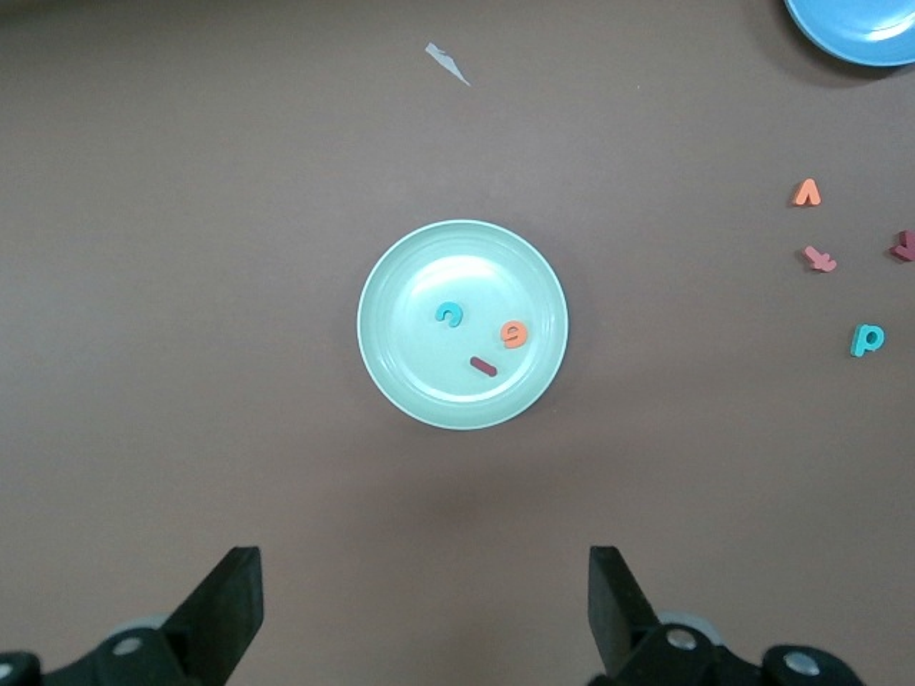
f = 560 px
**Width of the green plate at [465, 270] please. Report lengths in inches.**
7.7

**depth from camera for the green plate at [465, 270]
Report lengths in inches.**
21.0

